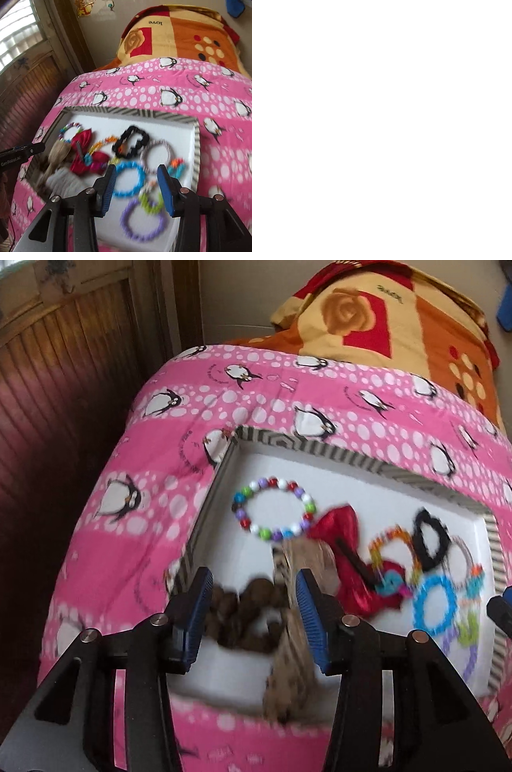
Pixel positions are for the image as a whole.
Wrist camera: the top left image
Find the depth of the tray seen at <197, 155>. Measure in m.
0.144 m

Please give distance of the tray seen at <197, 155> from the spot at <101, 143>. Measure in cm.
17.3 cm

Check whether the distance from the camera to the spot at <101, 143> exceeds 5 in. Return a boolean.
true

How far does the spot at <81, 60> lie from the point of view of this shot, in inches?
24.1 in

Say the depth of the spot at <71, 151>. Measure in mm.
230 mm

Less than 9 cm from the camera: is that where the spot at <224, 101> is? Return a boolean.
false

